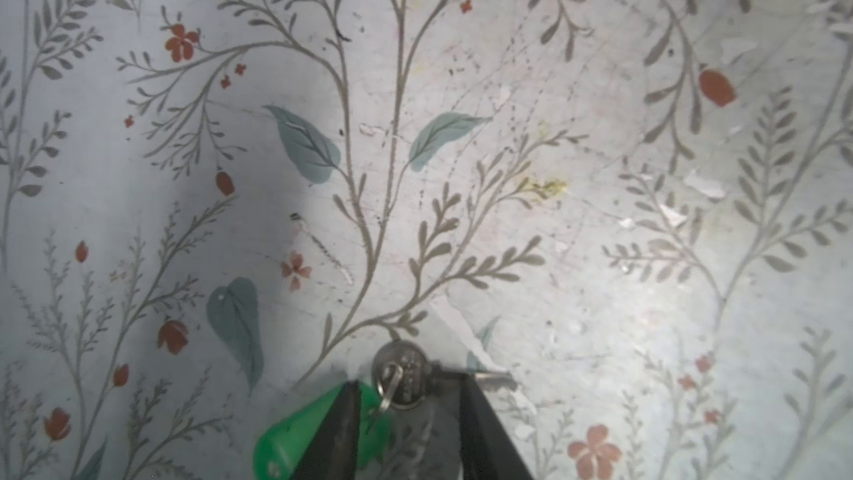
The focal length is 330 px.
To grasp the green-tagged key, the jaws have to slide left.
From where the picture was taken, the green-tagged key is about 9.6 centimeters away.
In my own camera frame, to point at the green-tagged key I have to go down.
